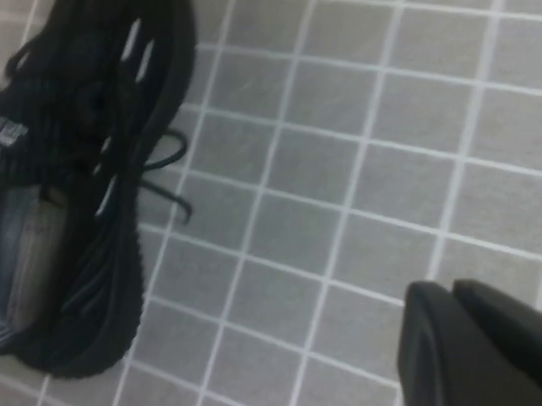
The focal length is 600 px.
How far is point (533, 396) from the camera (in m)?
0.066
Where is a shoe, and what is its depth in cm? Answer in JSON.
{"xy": [65, 176], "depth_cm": 33.5}
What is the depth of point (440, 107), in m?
0.315
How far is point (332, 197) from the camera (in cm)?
32.5
